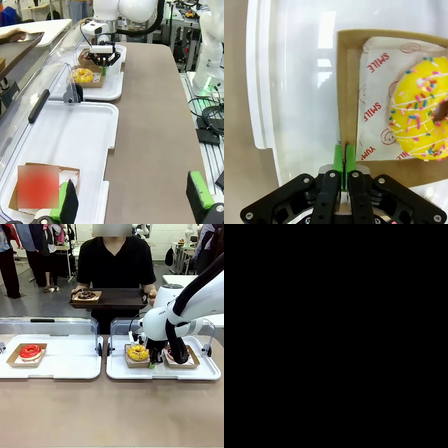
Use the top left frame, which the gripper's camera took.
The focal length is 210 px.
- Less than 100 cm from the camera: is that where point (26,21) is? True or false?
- false
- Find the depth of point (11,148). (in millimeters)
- About 327 mm.
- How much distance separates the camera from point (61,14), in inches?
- Point (61,14) sits about 144.2 in away.
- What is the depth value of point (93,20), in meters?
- Around 0.686 m.
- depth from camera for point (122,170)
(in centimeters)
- Approximately 49.8 cm.
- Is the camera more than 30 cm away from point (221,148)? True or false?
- true
